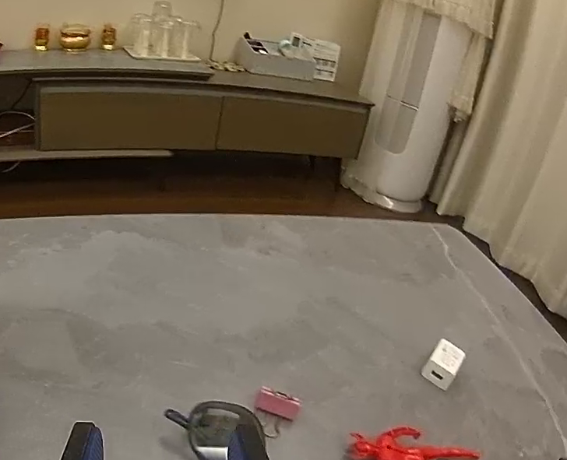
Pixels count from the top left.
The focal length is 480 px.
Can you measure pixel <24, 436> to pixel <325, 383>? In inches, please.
Estimated: 9.5 in.

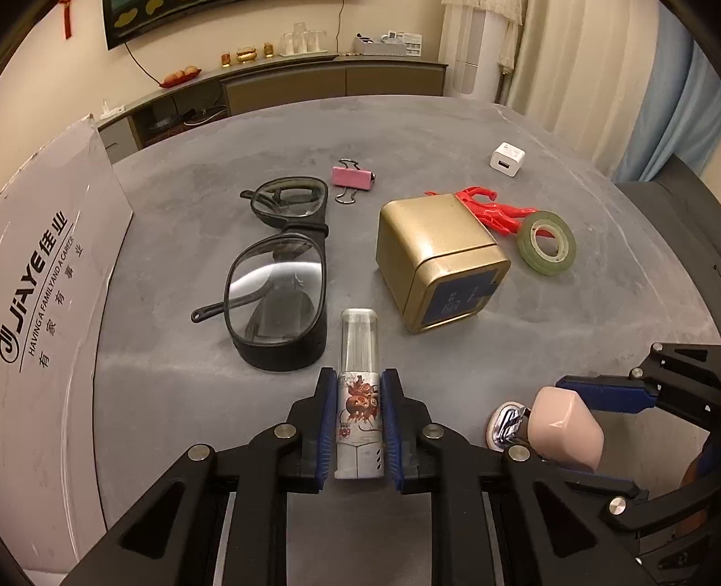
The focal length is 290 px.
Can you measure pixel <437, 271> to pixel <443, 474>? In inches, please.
Estimated: 2.9 in.

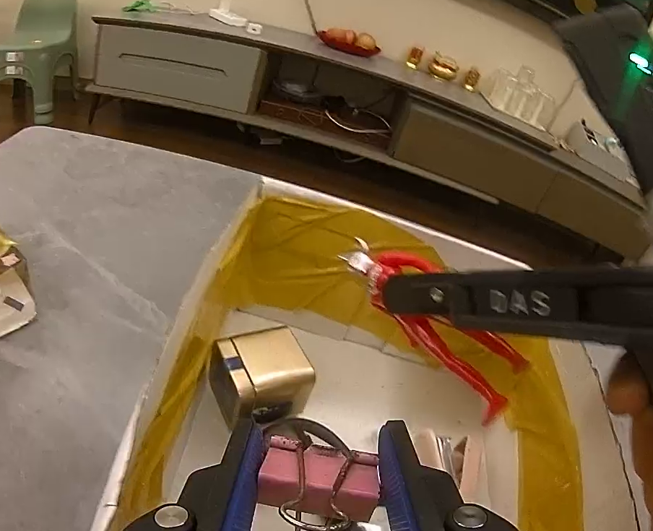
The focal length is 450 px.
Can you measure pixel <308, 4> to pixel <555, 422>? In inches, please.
Estimated: 65.8 in.

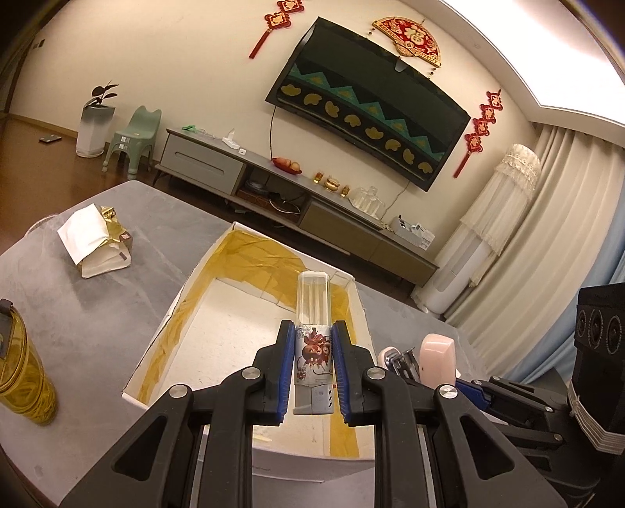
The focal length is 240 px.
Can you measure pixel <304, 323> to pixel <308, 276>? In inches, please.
Estimated: 1.2 in.

